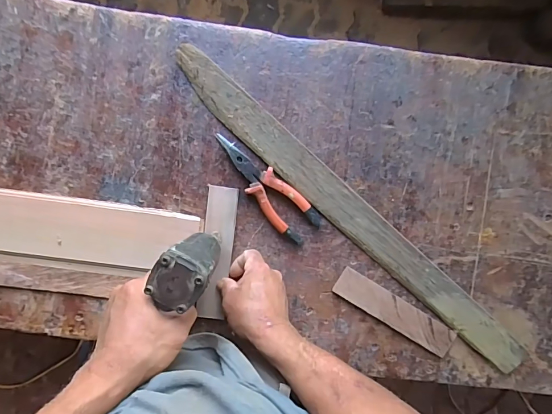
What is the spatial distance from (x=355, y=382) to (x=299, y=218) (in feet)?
0.782

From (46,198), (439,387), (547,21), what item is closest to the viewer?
(46,198)

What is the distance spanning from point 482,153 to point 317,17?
2.886 feet

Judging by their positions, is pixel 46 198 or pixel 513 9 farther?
pixel 513 9

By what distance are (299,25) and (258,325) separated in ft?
3.519

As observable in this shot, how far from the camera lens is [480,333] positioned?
0.544m

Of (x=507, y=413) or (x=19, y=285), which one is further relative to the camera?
(x=507, y=413)

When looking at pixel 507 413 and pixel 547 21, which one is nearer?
pixel 547 21

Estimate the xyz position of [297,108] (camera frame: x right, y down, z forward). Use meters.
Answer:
(0.031, -0.140, 0.531)

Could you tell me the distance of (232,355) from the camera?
417mm

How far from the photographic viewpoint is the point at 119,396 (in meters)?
0.333

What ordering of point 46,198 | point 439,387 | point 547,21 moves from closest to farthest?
1. point 46,198
2. point 547,21
3. point 439,387

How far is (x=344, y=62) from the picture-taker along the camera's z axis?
0.528 metres

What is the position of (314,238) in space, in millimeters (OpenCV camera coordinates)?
(57, 46, 543)

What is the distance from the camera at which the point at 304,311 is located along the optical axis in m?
0.551

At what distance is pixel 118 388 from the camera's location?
33.3 centimetres

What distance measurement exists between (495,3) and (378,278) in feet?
3.487

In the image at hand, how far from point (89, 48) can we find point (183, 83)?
140mm

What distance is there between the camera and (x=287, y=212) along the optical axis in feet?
1.772

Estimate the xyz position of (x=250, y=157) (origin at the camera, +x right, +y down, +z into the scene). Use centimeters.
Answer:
(-3.6, -7.0, 53.1)

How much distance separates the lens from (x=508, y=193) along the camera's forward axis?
538mm

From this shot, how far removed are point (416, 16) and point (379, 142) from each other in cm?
88.6

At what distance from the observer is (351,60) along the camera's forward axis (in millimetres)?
528
